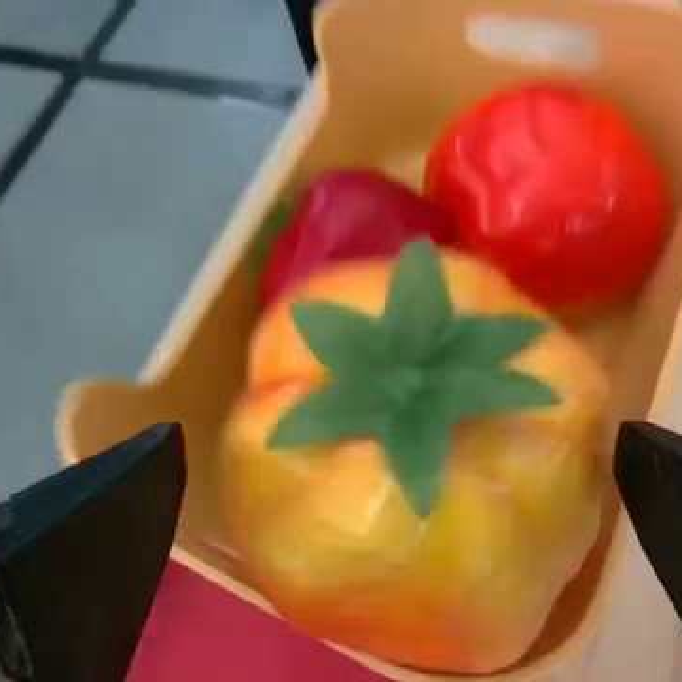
If you swept your eyes down from the top edge of the picture, which of the orange-red toy tomato near (542, 169) or the orange-yellow tomato near (429, 590) would you come to first?
the orange-red toy tomato
If the image were wrongly displayed as its mirror image, which way would one look from the orange-yellow tomato near (429, 590) to find the orange-red toy tomato near (542, 169), left or right?
left
If a fog effect that thickens with distance were added to this image, which of the orange-red toy tomato near (542, 169) or the orange-yellow tomato near (429, 590) would look more washed out?
the orange-red toy tomato
Is it true or false that the orange-red toy tomato near (542, 169) lies on the side of the orange-yellow tomato near (429, 590) opposite the left?
true
If a loop walks image rows from top to bottom, which of the orange-yellow tomato near (429, 590) or the orange-red toy tomato near (542, 169) does it hit last?
the orange-yellow tomato
Is it true that the orange-yellow tomato near (429, 590) is closer to the camera than the orange-red toy tomato near (542, 169)?
yes
